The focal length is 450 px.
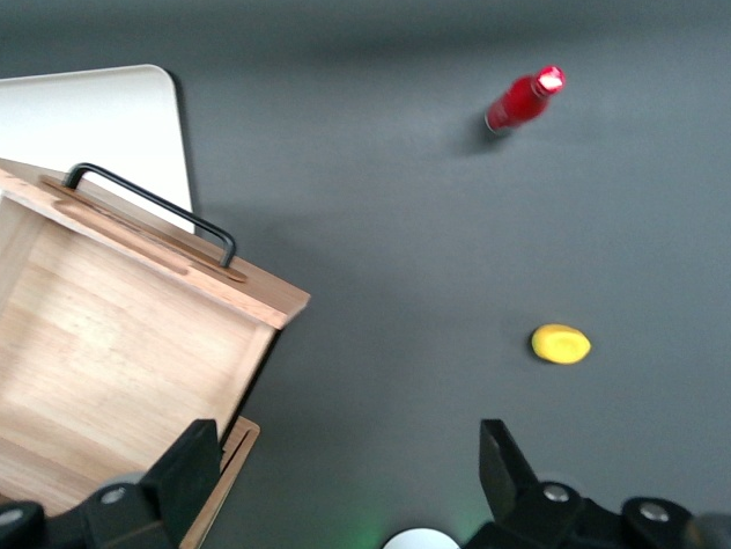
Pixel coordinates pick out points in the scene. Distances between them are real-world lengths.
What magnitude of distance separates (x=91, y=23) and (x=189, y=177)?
255mm

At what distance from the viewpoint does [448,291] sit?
27.01 inches

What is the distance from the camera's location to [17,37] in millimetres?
647

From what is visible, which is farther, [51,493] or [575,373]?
[575,373]

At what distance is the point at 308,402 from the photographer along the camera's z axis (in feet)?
2.333

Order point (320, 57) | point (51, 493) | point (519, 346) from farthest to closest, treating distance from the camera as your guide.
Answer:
point (519, 346) > point (320, 57) > point (51, 493)

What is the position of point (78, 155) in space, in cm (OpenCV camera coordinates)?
(-42.9, -17.7, 66.5)

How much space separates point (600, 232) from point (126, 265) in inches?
25.45

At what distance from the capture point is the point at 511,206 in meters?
0.669

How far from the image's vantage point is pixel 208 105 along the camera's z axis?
65.5 cm

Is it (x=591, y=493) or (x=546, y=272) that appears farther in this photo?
(x=591, y=493)

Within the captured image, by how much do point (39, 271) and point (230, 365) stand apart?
227mm

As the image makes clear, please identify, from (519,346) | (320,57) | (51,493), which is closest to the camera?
(51,493)

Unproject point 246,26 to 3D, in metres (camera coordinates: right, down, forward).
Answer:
(-0.171, -0.358, 0.641)

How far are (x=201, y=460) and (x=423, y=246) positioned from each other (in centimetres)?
57.3

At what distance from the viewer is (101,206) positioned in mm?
403

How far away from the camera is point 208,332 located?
18.89 inches

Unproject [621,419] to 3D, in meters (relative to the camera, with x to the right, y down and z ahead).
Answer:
(0.415, 0.235, 0.709)

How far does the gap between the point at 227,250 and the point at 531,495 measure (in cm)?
36.5

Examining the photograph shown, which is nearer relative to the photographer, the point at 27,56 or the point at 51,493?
the point at 51,493

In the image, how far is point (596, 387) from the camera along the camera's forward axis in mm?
703

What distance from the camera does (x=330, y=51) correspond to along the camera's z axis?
64.4 centimetres

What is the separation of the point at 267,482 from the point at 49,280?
17.92 inches
